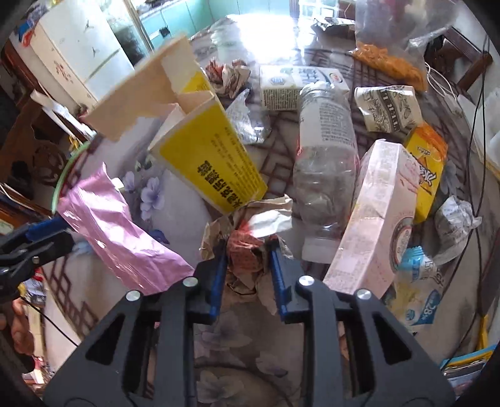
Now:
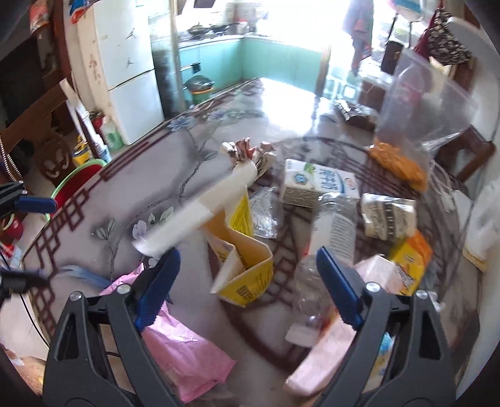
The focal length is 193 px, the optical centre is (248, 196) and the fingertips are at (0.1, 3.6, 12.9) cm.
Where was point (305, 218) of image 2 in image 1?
[294, 120]
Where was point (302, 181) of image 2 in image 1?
[279, 82]
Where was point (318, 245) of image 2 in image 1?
[308, 134]
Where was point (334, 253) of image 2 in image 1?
[329, 139]
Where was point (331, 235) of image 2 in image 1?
[321, 122]
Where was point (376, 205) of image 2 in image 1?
[371, 95]
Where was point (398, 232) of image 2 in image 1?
[403, 120]
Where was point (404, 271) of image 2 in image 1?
[421, 163]
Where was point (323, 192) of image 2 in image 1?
[306, 88]
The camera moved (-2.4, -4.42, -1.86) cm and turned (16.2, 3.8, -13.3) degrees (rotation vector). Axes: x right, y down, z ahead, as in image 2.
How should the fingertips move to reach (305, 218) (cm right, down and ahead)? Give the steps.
Same point in image 1: (294, 120)
Lens distortion: too large to triangulate
Estimated depth ≈ 25.5 cm
Right of the camera ≈ 7.8 cm
Down from the camera ≈ 3.1 cm
Offset = (right, down, depth) − fingertips = (7.8, 3.1, 25.5) − (0.1, 3.6, 12.9) = (7.7, -0.5, 12.6) cm
Between the fingers? no
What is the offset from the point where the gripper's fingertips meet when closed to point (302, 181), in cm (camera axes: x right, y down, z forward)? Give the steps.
Same point in image 1: (279, 82)
Lens distortion: too large to triangulate
Estimated depth ≈ 24.5 cm
Right of the camera ≈ 7.0 cm
Down from the camera ≈ -2.0 cm
Offset = (right, down, depth) − fingertips = (7.0, -2.0, 24.5) − (0.1, 3.6, 12.9) = (6.9, -5.6, 11.6) cm
Between the fingers? no
